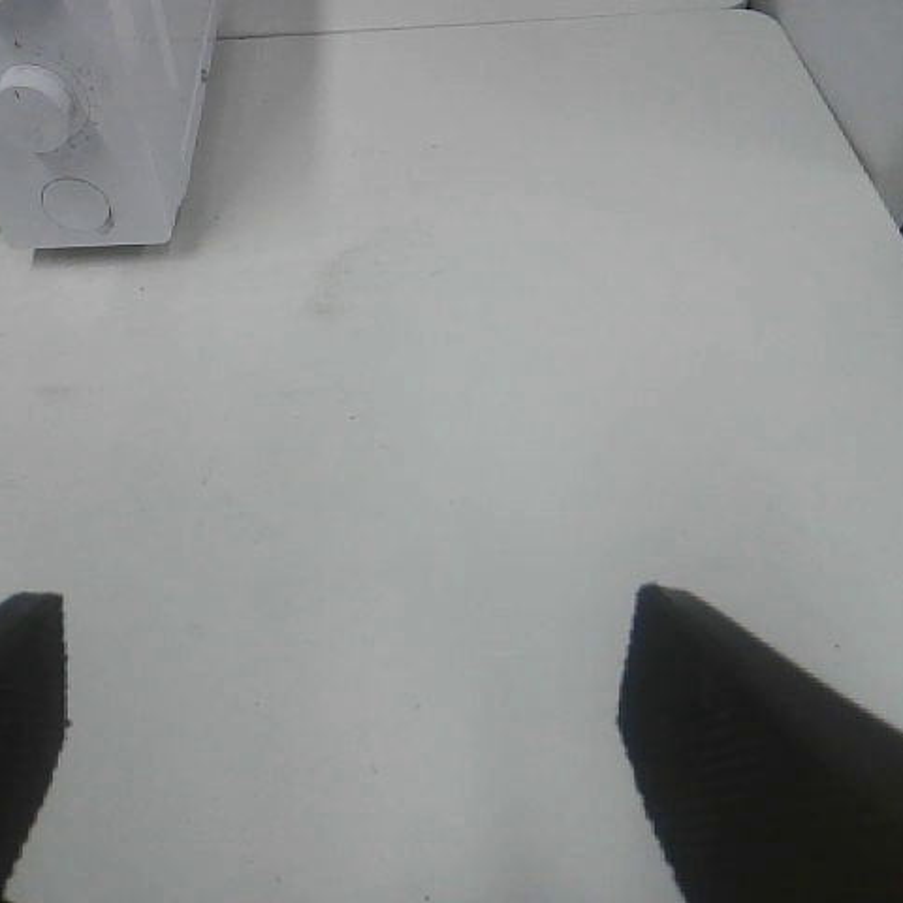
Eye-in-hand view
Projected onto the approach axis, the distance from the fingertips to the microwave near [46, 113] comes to 36.3 centimeters.
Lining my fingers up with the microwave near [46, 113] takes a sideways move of 13.1 centimeters to the left.
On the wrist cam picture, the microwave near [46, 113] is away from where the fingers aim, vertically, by 4.6 centimeters up.
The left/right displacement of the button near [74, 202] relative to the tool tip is 13.4 centimeters to the left.
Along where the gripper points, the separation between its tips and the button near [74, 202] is 40.8 centimeters.
